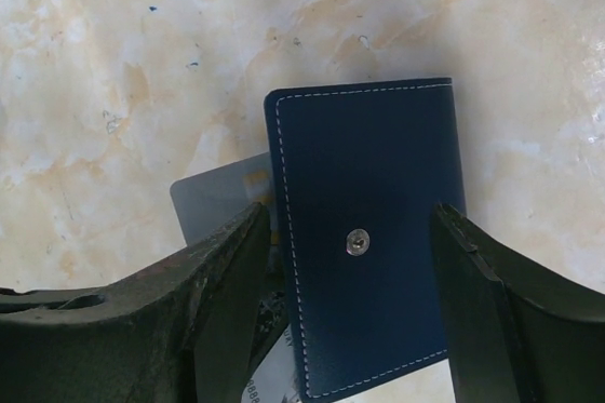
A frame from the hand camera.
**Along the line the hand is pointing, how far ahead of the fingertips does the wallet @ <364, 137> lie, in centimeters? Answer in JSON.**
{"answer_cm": 2.1}

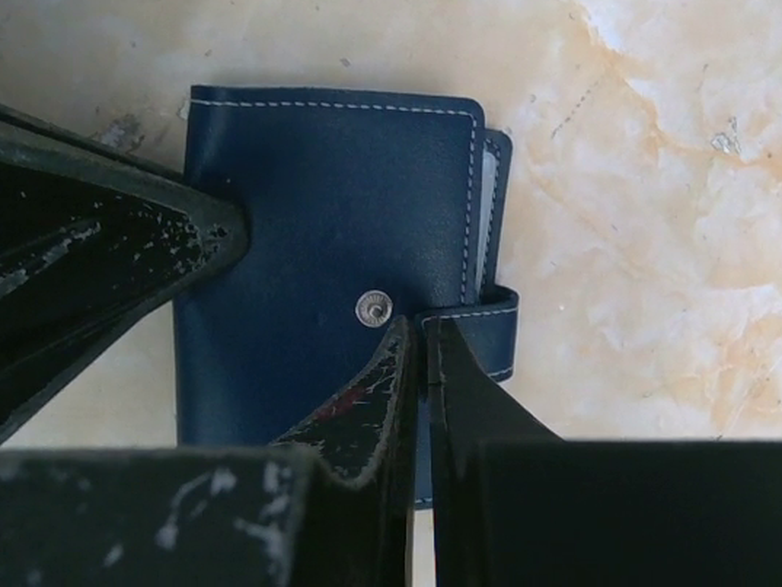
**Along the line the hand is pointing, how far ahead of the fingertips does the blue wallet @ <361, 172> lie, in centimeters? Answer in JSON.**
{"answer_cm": 2.6}

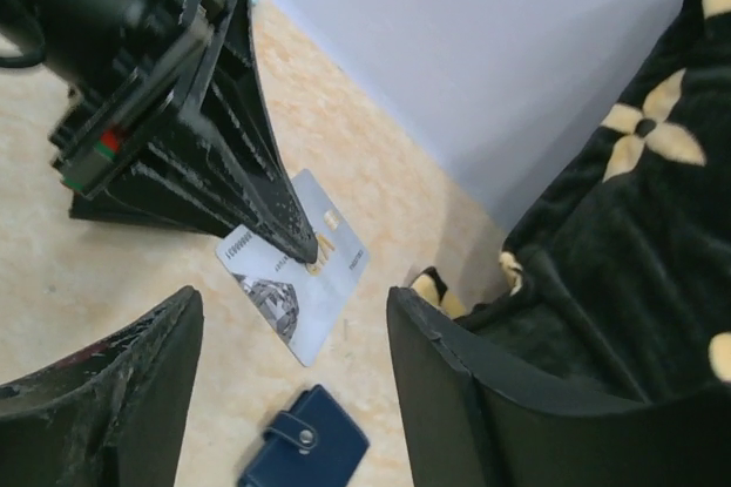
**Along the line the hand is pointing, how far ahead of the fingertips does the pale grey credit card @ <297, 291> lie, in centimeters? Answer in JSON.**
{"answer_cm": 2.5}

